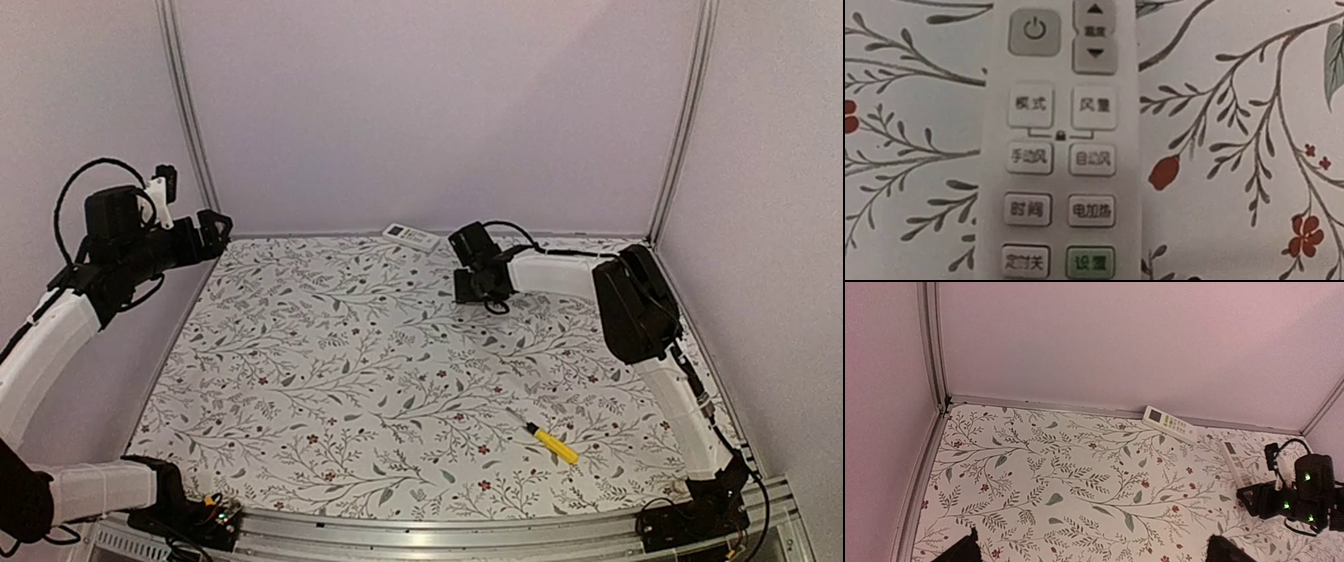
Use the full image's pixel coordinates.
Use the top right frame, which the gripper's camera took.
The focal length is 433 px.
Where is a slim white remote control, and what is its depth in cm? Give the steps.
Pixel: (1059, 97)
Opposite edges: (987, 90), (1137, 94)
Span in pixels = √((1137 − 987)² + (94 − 90)²) = 150 px
Physical span ≈ 3.4 cm
Depth = focal length × physical span ÷ span in pixels = 433 × 3.4 ÷ 150 = 9.8 cm
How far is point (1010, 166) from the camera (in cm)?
9.1
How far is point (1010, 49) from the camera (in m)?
0.100
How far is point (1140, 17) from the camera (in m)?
0.125
